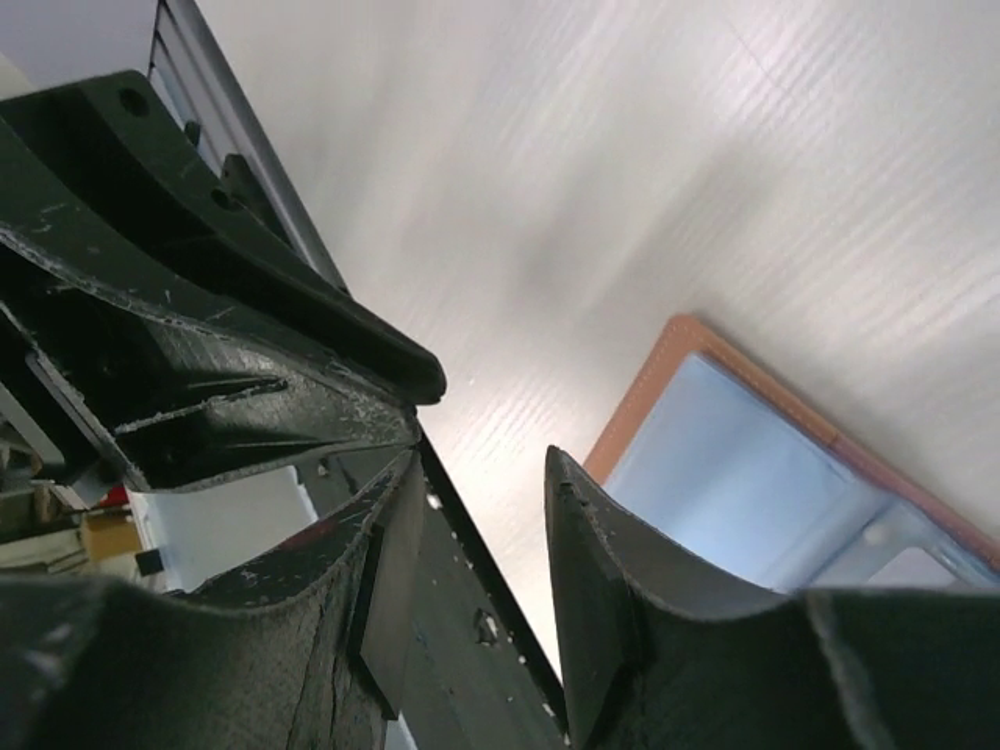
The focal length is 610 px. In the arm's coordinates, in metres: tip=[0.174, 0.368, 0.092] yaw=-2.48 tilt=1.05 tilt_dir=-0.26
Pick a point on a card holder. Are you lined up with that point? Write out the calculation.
Card holder: at (710, 449)
Going straight down, the gripper lands at: (648, 427)
Error right in the image ≈ 0.021 m
Error up in the image ≈ -0.004 m
Image right, in the arm's axes = (cos(yaw), sin(yaw)) = (cos(-2.48), sin(-2.48)) = (-0.789, -0.614)
Image up, in the arm's axes = (-sin(yaw), cos(yaw)) = (0.614, -0.789)
Move = error right × image right + error up × image up = 0.021 × (-0.789, -0.614) + (-0.004) × (0.614, -0.789) = (-0.019, -0.010) m
Target = tip + move = (0.174, 0.368) + (-0.019, -0.010) = (0.155, 0.358) m
Distance to move = √((-0.019)² + (-0.010)²) = 0.021 m
Lined up (within 0.02 m)? 0.021 ≥ 0.02, so no
